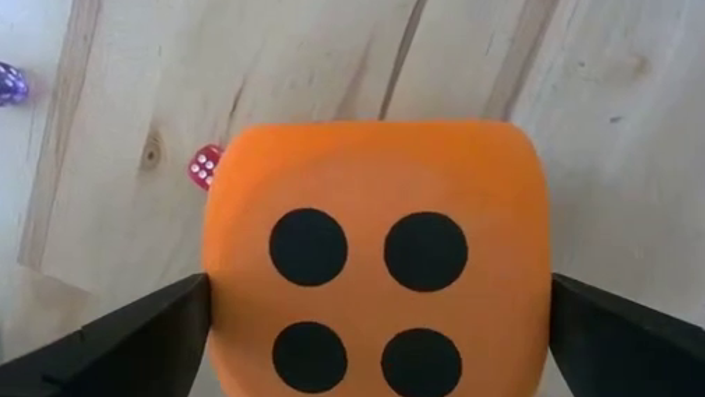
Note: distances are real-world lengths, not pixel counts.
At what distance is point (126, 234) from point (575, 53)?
0.187 meters

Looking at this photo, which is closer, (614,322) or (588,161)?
(614,322)

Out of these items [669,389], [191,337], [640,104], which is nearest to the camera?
[669,389]

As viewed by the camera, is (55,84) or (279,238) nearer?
(279,238)

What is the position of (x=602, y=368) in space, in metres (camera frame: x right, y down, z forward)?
(0.047, 0.032, 0.085)

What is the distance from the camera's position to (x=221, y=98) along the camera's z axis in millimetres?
174

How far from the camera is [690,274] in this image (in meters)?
0.169

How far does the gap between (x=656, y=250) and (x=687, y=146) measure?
39 mm

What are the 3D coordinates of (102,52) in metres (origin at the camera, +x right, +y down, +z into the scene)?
(-0.099, -0.058, 0.176)

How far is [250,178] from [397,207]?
0.034m

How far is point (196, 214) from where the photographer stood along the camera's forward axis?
0.596ft

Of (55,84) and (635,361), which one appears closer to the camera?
(635,361)

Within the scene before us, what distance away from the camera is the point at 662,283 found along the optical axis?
0.557 feet

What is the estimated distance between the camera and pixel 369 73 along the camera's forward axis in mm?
169

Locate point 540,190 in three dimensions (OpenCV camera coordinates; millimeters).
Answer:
(42, -2, 102)

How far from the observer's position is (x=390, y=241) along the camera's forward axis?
99 mm

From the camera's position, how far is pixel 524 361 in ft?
0.327

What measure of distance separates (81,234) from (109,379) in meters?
0.146

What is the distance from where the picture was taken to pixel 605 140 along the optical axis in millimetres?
165

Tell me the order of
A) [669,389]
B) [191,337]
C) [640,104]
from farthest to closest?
[640,104] → [191,337] → [669,389]

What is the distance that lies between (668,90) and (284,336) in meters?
0.155

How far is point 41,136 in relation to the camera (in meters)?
0.182

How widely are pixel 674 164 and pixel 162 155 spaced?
0.629 ft
